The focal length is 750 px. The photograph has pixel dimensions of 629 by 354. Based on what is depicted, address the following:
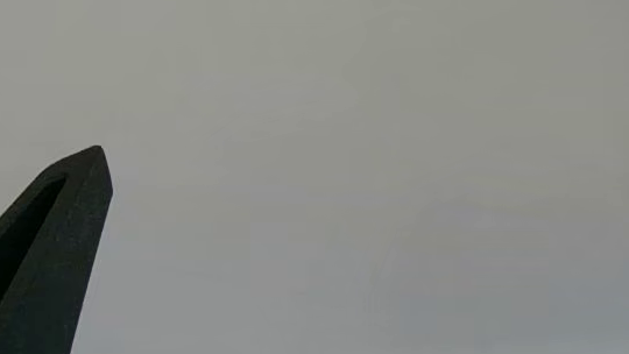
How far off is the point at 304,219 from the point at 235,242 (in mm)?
44

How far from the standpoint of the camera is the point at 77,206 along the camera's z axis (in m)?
0.11

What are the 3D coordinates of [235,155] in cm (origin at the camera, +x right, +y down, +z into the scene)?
(-5.0, -1.4, 48.5)

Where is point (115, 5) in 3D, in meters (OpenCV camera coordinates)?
(-0.167, -0.144, 0.639)

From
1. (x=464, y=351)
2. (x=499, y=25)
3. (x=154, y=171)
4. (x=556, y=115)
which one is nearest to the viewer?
(x=464, y=351)

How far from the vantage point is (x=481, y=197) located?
0.46 metres

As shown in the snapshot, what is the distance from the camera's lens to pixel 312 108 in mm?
527

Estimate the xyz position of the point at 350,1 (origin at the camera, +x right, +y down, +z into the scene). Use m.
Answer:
(0.031, -0.152, 0.657)

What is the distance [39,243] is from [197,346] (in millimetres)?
280

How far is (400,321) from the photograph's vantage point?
382 mm

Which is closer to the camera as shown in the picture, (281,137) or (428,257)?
(428,257)

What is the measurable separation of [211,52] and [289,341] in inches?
11.17

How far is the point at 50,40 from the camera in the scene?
591mm

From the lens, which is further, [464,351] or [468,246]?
[468,246]

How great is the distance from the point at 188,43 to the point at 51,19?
12.0cm

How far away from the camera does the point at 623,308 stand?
1.287 feet

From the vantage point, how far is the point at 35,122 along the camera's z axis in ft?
1.66

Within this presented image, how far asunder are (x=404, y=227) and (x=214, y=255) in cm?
11.0

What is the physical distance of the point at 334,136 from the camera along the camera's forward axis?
0.50 metres

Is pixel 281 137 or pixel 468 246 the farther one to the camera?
pixel 281 137

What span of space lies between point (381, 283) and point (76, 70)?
297 mm

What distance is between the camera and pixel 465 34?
615 millimetres

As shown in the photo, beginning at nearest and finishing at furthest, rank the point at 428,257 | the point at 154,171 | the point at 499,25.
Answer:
1. the point at 428,257
2. the point at 154,171
3. the point at 499,25
